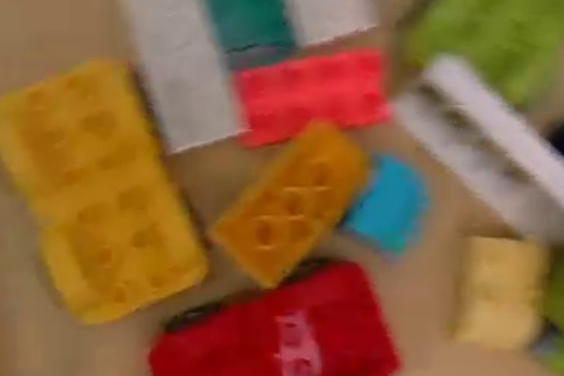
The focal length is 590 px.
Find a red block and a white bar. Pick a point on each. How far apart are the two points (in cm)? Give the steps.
Red block: pixel (339, 87), depth ~ 24.3 cm
White bar: pixel (182, 62), depth ~ 23.5 cm
Offset in the image plane ~ 6.4 cm
Depth offset = 24.3 - 23.5 = 0.8 cm
Total distance = sqrt(offset in the image plane**2 + depth offset**2) = sqrt(6.4**2 + 0.8**2) = 6.4 cm
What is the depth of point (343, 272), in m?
0.233
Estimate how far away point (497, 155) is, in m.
0.259
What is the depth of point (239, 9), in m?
0.237
